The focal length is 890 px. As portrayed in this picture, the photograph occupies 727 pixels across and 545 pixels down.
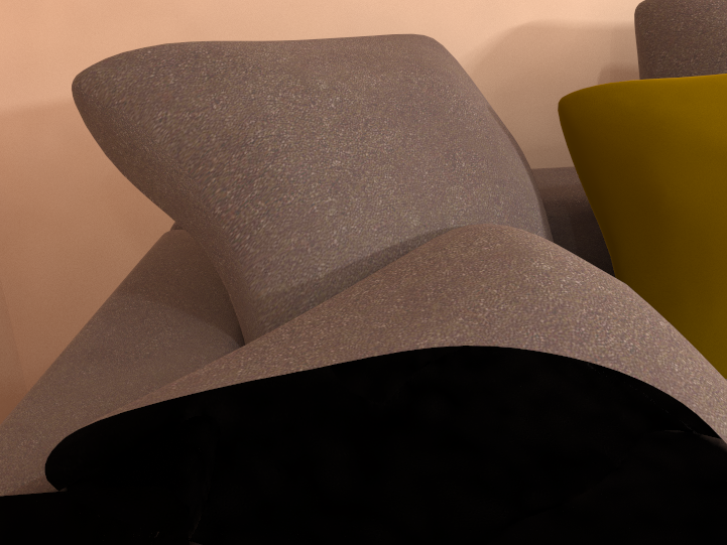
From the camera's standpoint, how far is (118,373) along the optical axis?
1110mm

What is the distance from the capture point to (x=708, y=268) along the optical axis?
51.5 inches

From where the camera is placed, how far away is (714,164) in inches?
51.4

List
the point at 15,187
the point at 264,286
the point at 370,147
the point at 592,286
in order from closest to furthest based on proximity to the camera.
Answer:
the point at 592,286, the point at 264,286, the point at 370,147, the point at 15,187

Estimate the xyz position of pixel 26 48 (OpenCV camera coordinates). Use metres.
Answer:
(-0.75, -0.50, 2.01)

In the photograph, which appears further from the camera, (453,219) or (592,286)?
(453,219)

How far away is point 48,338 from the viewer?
2.29 m

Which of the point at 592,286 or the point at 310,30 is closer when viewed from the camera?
the point at 592,286

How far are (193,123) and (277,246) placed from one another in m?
0.20

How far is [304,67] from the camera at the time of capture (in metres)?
1.26

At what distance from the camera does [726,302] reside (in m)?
1.30

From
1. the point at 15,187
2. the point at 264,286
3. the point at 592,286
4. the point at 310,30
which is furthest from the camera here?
the point at 15,187

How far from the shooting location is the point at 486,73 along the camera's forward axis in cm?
195

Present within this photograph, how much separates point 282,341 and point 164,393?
0.14 m

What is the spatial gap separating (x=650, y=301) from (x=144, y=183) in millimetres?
768

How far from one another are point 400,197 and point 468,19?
2.80 feet

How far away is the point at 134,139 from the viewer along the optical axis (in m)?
1.19

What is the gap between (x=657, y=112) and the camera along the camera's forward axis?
1.34 meters

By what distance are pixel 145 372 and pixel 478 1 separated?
117 cm

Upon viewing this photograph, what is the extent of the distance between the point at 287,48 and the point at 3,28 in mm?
981

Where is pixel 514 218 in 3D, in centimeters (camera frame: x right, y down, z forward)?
(23, -8, 135)

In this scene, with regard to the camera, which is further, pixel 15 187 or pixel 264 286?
pixel 15 187

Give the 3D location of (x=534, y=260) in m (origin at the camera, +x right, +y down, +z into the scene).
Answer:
(0.19, -0.01, 0.99)
